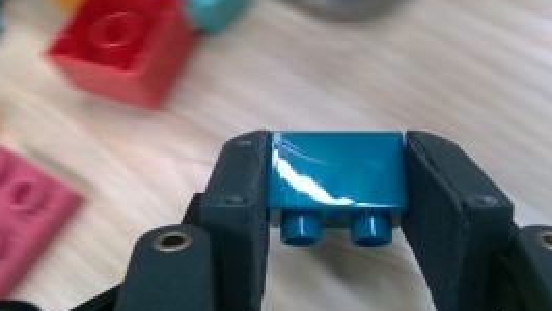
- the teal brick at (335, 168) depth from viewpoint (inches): 3.4
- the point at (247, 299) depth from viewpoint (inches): 2.9
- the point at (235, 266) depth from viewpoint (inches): 2.8
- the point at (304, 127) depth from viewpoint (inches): 5.5
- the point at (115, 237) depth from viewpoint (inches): 5.2
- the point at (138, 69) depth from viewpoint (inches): 5.0
